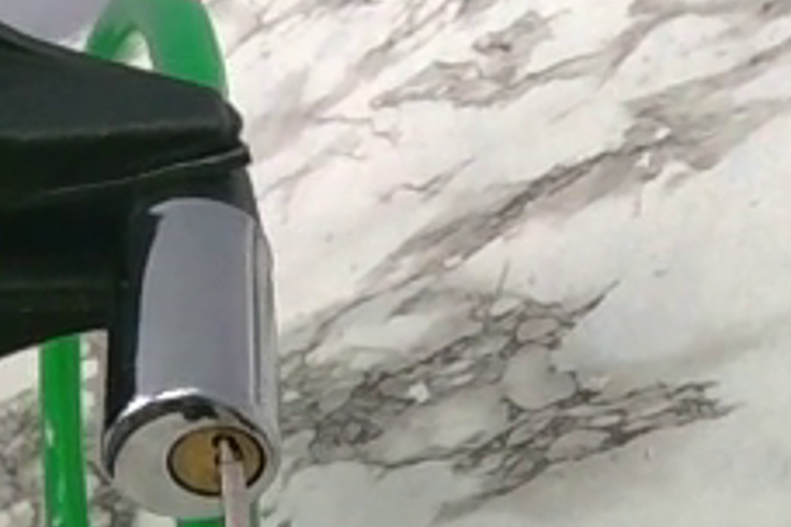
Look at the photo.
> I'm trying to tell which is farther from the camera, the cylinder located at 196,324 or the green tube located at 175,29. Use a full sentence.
Comparing the cylinder located at 196,324 with the green tube located at 175,29, the object at greater depth is the green tube.
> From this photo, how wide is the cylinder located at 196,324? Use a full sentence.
For the cylinder located at 196,324, the width is 2.0cm.
